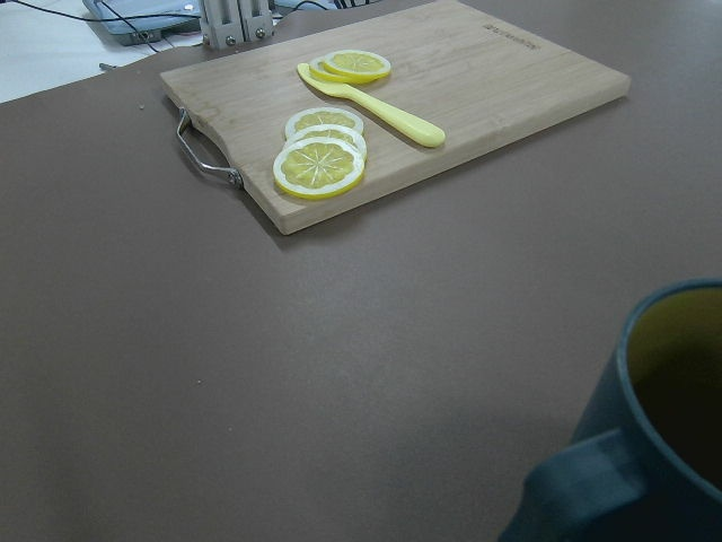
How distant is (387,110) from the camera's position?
38.7 cm

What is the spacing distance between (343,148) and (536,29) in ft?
1.073

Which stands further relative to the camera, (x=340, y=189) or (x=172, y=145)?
(x=172, y=145)

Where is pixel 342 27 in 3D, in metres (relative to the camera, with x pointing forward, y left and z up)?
(0.523, 0.019, 0.245)

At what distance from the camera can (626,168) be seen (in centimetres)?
37.3

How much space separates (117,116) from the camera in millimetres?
441

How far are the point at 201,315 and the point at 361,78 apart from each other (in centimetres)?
24.4

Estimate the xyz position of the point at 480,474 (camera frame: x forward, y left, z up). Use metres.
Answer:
(0.221, -0.050, -0.085)

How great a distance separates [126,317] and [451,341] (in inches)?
6.90

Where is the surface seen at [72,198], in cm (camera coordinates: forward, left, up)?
(36.2, 20.0, 5.3)

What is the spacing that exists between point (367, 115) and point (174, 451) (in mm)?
272

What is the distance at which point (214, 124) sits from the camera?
0.394m

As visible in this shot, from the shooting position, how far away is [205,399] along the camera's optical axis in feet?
0.819

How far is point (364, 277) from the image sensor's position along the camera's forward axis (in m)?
0.303

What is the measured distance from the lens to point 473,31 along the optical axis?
0.509m

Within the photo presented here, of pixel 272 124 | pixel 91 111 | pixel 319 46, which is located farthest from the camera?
pixel 319 46

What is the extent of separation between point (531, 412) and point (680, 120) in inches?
12.30

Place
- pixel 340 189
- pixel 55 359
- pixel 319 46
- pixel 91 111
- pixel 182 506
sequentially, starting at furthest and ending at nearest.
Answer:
pixel 319 46, pixel 91 111, pixel 340 189, pixel 55 359, pixel 182 506

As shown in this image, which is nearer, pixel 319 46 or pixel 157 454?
pixel 157 454

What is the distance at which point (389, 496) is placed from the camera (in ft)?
0.708

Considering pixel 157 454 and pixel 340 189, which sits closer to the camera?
pixel 157 454

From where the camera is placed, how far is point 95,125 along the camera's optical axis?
43.1 centimetres

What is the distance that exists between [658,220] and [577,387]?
0.149 meters
